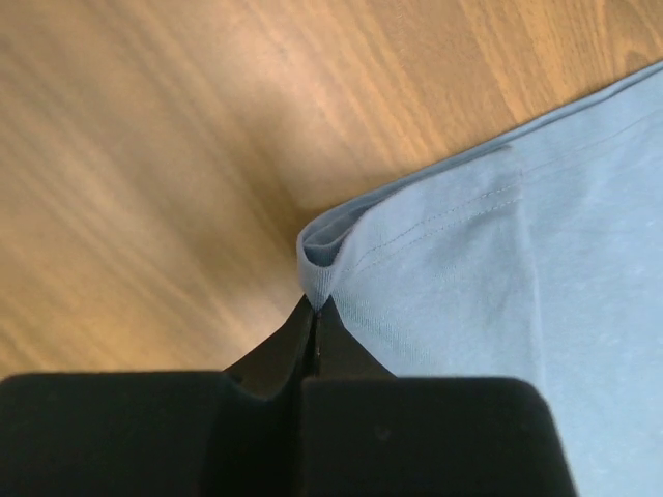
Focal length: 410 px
[request] Work out how far the spot at (69, 158) is from the spot at (24, 181). Use meters.
[reply] 0.019 metres.
[request] What's the z-distance of the spot at (399, 304) from the camera? Use meters.
[reply] 0.183 metres.
[request] 0.2 metres: is the spot at (282, 331) farther than that from the camera? (Y/N)
[reply] N.
